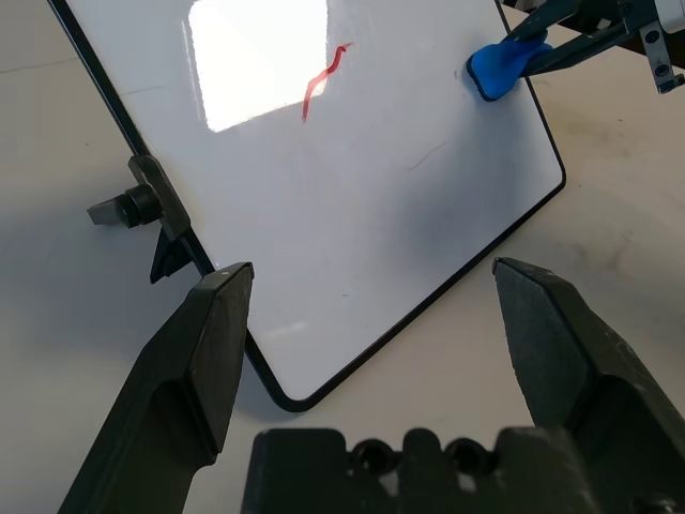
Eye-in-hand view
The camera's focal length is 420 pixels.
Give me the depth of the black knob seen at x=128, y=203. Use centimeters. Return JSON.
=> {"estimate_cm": 7.8}
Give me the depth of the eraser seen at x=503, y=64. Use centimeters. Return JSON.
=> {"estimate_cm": 14.8}
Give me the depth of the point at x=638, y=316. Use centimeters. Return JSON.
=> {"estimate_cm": 14.2}
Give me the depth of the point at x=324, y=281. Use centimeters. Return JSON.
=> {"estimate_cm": 10.6}
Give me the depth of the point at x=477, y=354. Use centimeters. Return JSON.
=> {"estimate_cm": 13.1}
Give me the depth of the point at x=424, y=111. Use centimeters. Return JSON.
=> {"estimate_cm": 13.1}
